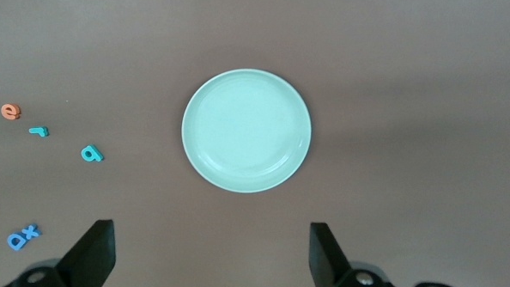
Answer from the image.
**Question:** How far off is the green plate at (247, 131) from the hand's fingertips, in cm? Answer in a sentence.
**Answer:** The distance separating the green plate at (247, 131) from the fingertips is 36.8 centimetres.

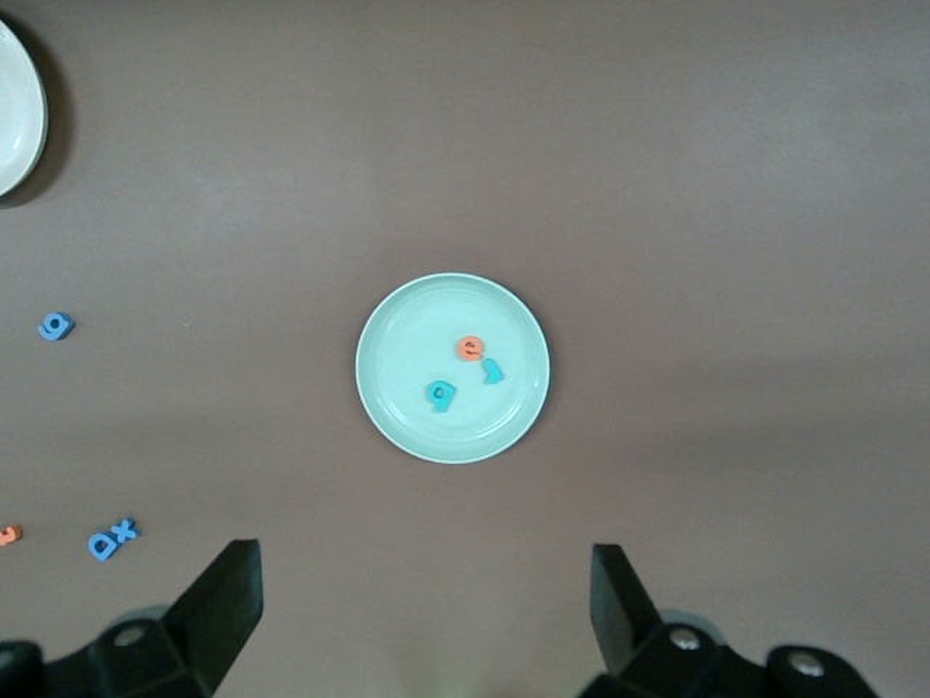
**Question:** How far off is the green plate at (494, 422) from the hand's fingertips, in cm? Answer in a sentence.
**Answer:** The distance separating the green plate at (494, 422) from the fingertips is 43.6 centimetres.

